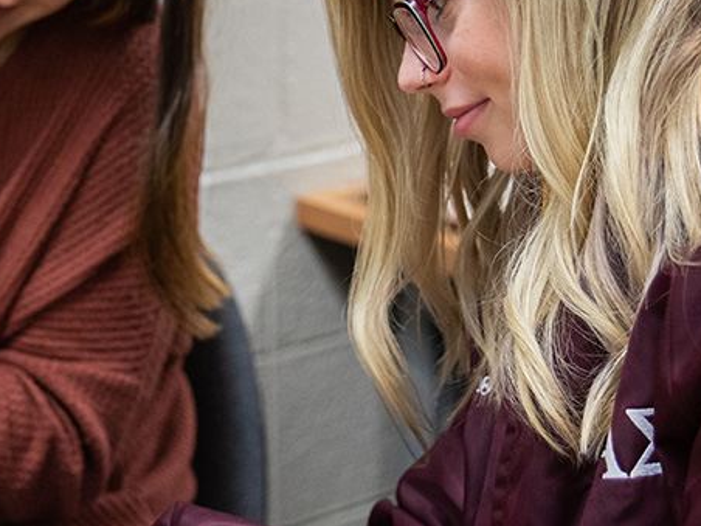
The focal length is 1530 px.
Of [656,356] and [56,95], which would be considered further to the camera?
[56,95]

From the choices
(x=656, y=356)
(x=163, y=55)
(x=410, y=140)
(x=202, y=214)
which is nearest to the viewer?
(x=656, y=356)

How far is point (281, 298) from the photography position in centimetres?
210

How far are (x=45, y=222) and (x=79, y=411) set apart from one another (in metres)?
0.18

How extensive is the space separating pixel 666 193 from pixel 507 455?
0.67ft

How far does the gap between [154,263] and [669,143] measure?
616 mm

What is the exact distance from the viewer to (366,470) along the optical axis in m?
2.30

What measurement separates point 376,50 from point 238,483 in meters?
0.52

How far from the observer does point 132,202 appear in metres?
1.36

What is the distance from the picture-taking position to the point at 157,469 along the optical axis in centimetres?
140

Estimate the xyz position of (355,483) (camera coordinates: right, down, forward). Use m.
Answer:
(0.01, 0.33, 2.29)

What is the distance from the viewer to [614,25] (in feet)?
2.96

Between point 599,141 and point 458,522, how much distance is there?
1.06ft

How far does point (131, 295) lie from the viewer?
53.4 inches

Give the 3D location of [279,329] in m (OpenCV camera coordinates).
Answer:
(-0.10, 0.09, 2.11)

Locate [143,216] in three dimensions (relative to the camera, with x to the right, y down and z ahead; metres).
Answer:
(-0.18, -0.04, 1.35)

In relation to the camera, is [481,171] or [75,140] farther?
[75,140]

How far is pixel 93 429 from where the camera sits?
1.29 metres

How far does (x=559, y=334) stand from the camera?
36.1 inches

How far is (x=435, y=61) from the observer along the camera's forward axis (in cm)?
93

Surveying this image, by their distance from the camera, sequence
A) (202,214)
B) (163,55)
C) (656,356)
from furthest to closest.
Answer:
(202,214) → (163,55) → (656,356)

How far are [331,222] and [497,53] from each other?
1.12 m

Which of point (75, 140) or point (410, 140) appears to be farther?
point (75, 140)
